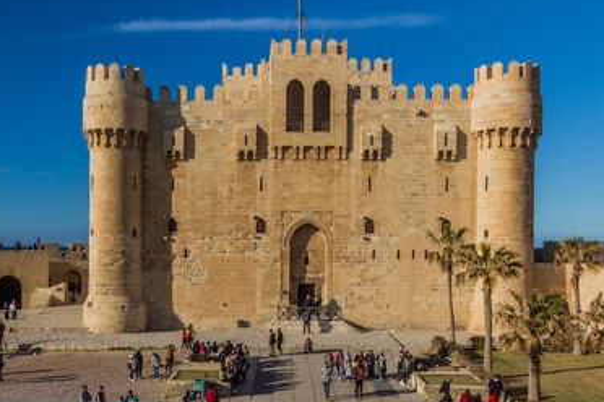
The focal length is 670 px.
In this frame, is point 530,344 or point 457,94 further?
point 457,94

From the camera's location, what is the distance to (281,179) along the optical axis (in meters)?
38.0

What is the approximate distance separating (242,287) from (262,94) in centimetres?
1089

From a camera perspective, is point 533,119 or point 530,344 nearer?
point 530,344

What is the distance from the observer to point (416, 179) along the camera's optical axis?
38.6 m

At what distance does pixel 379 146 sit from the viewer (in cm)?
3782

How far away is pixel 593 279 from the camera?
38.1 meters

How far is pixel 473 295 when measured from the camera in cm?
3827

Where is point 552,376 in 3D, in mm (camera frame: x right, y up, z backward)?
(10258, -7263, -28498)

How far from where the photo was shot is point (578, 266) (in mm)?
36547

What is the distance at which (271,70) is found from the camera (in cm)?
3773

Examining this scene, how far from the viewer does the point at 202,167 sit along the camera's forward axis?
37847 mm

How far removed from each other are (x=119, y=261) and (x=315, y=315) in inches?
441

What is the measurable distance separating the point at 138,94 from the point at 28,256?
17.0m

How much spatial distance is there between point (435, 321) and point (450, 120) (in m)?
11.3

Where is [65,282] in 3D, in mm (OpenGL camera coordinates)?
(-17140, -5927, -47414)

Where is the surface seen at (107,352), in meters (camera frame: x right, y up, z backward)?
(-9.31, -7.29, -31.41)

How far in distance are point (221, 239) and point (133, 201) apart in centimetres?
531

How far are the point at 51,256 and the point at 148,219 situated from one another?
1367 centimetres

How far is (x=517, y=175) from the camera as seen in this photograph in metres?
37.6
